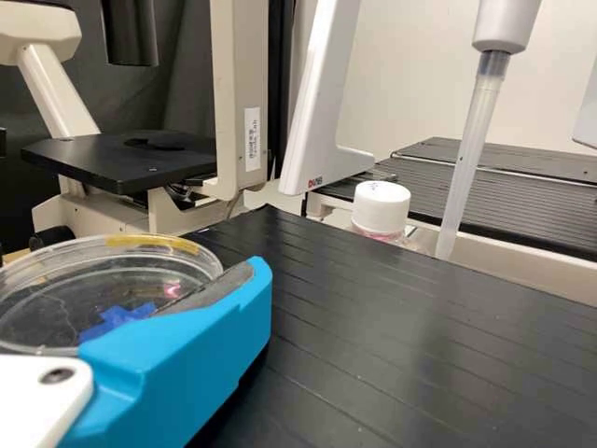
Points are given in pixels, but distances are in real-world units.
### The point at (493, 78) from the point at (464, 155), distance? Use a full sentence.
The straight-line distance between the point at (493, 78) and the point at (464, 155) is 4.7 centimetres.

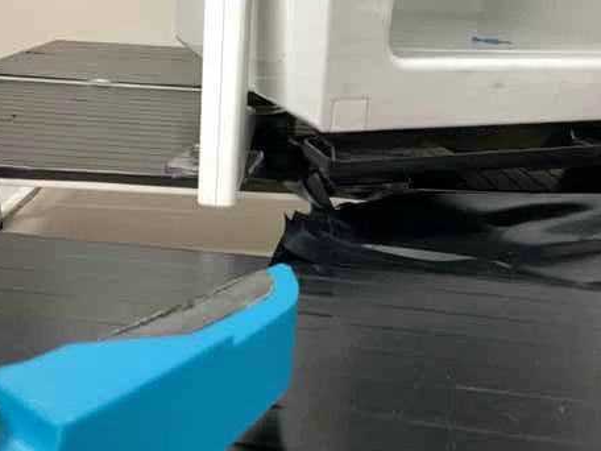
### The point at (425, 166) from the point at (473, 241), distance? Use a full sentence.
The straight-line distance between the point at (425, 166) and the point at (473, 241) is 4.4 centimetres.

